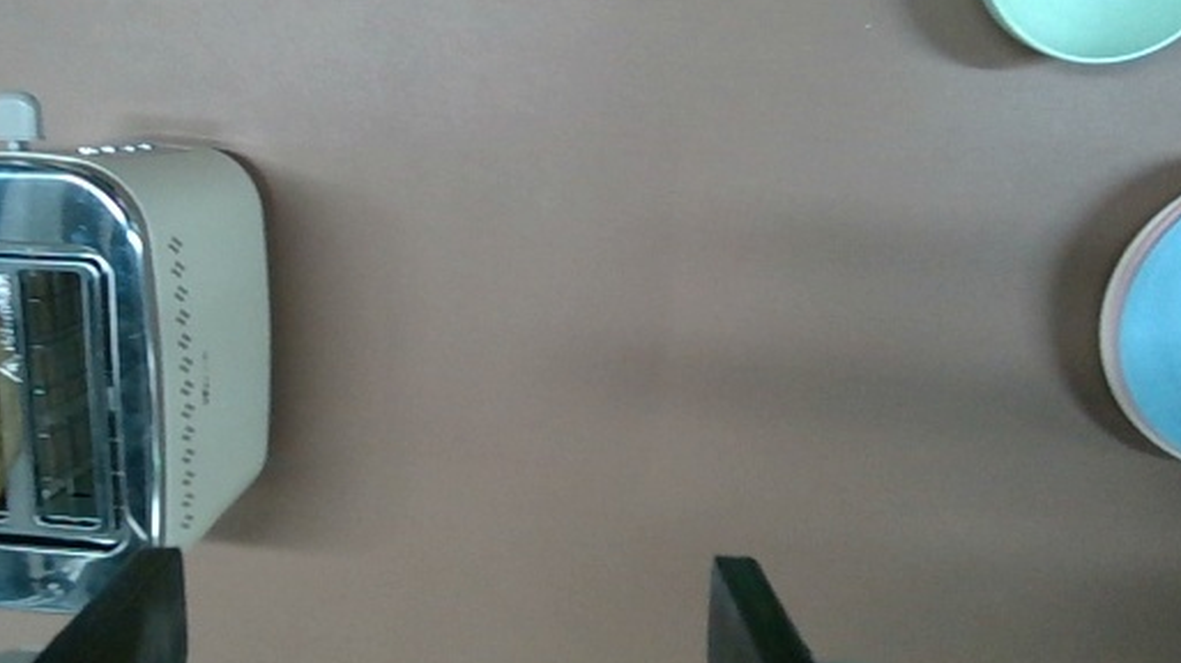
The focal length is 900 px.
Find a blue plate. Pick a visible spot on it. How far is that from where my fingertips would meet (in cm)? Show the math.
Where the fingertips would meet: pixel (448, 605), depth ≈ 16.4 cm
Blue plate: pixel (1170, 293), depth ≈ 54.6 cm
Forward = object depth − fingertip depth = 54.6 − 16.4 = 38.2 cm
Right of the fingertips ≈ 42.2 cm
Down from the fingertips ≈ -4.6 cm
Straight-line distance = √(forward² + right² + down²) = √(38.2² + 42.2² + (-4.6)²) = 57.1 cm
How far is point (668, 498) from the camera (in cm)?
61.8
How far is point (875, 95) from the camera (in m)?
0.560
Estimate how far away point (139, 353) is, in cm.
45.2
